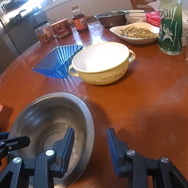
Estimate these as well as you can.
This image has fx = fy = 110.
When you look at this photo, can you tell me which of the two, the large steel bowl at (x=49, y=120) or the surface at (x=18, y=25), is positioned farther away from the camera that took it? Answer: the surface at (x=18, y=25)
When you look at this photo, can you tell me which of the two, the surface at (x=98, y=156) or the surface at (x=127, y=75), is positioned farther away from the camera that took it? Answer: the surface at (x=127, y=75)
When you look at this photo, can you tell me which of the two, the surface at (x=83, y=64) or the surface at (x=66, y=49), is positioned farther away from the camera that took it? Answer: the surface at (x=66, y=49)
